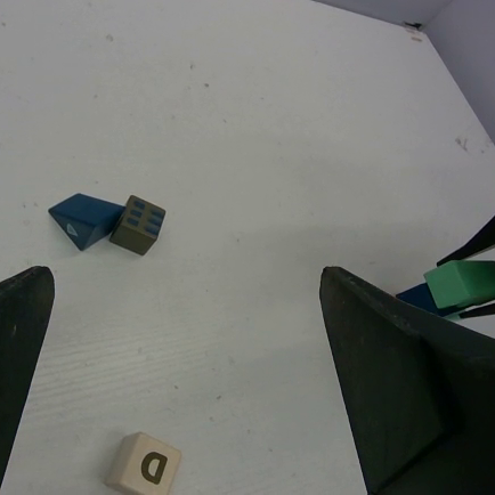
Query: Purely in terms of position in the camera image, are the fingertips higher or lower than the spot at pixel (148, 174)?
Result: In the camera image, the fingertips appear lower than the spot at pixel (148, 174).
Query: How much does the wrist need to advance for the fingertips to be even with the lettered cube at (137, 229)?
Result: Measured along the approach axis, the fingertips are short of the lettered cube at (137, 229) by 130 millimeters.
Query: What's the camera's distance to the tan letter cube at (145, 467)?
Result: The camera's distance to the tan letter cube at (145, 467) comes out to 249 millimeters.
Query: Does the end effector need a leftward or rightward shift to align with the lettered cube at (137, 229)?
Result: To grasp the lettered cube at (137, 229), the jaws have to slide left.
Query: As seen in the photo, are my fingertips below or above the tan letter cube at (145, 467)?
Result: In the photo, the fingertips are above the tan letter cube at (145, 467).
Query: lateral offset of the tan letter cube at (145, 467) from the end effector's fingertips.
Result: Compared with the fingertips, the tan letter cube at (145, 467) sits off to the side by 27 millimeters to the left.
